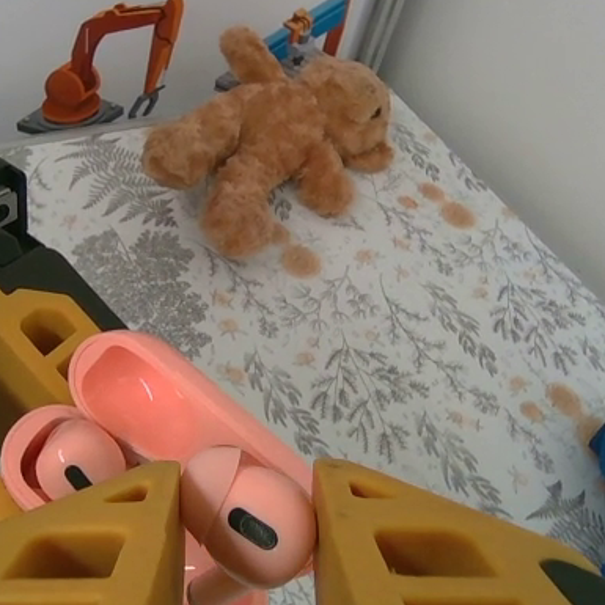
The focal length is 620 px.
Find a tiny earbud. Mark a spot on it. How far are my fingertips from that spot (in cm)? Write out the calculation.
Where the fingertips would meet: pixel (249, 493), depth ~ 9.4 cm
Tiny earbud: pixel (249, 513), depth ~ 8.4 cm
Ahead = object depth - fingertip depth = 8.4 - 9.4 = -1.0 cm
Right of the fingertips ~ 0.0 cm
Down from the fingertips ~ -0.1 cm
Total distance = sqrt(ahead**2 + right**2 + down**2) = sqrt((-1.0)**2 + 0.0**2 + (-0.1)**2) = 1.0 cm
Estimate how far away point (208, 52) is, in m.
0.745
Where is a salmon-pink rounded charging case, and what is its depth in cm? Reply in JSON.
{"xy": [134, 385], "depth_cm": 12.4}
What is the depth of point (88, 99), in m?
0.717
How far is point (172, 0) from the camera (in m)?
0.671
